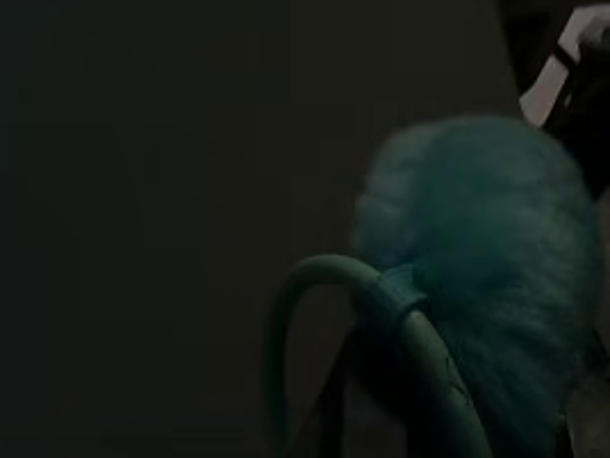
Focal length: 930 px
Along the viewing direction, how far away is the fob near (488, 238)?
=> It's roughly 8.6 cm from the lens.
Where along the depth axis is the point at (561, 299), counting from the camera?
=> 8.4 cm.
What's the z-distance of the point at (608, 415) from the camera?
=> Looks like 8.0 cm.
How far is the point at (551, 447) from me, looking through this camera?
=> 8.0 cm from the camera.
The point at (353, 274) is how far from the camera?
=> Close to 9.0 cm.
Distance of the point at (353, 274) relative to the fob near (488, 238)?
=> Around 1.3 cm, point to point.
